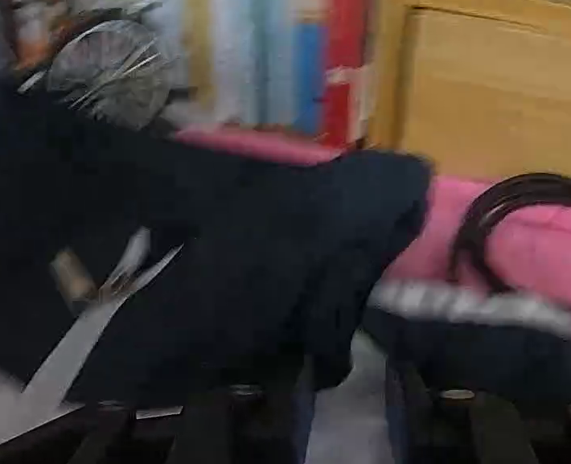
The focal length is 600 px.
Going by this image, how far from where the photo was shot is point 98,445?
0.255 feet

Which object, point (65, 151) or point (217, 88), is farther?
point (217, 88)

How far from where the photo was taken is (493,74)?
21.6cm

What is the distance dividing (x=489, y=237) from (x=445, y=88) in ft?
0.20

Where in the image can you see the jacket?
(182,268)

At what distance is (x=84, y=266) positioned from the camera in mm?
194

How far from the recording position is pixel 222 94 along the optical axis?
30.6 cm

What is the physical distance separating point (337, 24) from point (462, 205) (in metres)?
0.09

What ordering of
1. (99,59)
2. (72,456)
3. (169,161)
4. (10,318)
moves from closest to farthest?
1. (72,456)
2. (10,318)
3. (169,161)
4. (99,59)

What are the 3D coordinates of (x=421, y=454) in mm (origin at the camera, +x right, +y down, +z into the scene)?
(20, 34, 86)

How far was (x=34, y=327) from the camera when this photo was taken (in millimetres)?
175

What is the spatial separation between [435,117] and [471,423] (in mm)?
171

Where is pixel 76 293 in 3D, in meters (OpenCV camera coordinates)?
(-0.067, 0.020, 0.186)

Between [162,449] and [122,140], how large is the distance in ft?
0.51

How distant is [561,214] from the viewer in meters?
0.22

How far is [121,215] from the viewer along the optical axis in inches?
8.25

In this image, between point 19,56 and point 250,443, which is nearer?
point 250,443

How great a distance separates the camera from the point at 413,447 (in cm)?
8.7
